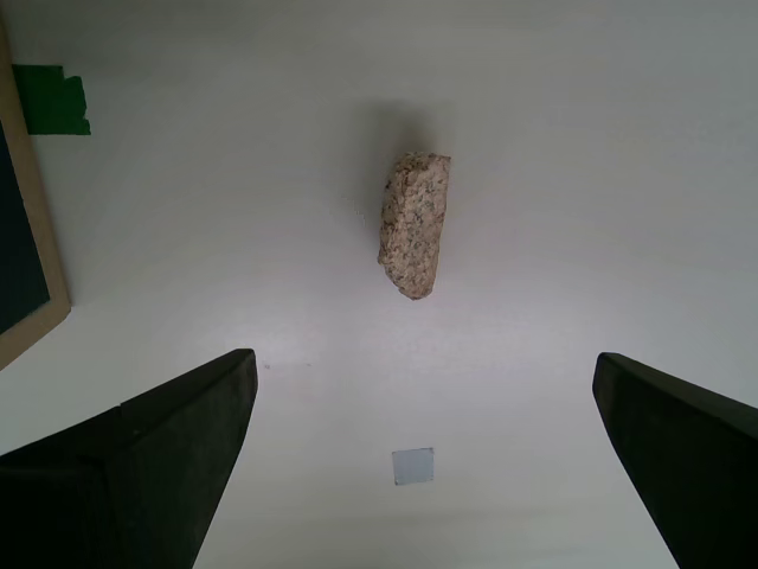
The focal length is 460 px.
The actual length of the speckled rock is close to 0.06 meters.
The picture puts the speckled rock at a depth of 0.17 meters.
